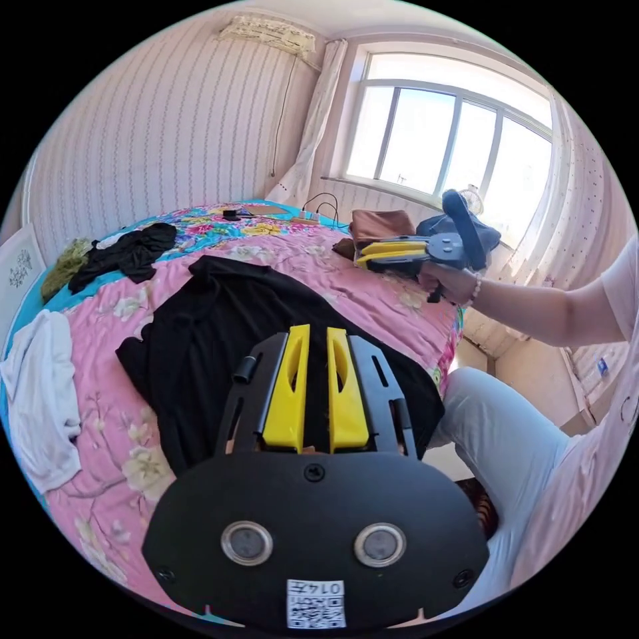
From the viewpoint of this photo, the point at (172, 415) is 9 inches away.
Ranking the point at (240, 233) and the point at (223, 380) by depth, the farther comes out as the point at (240, 233).
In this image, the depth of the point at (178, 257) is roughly 26 inches.
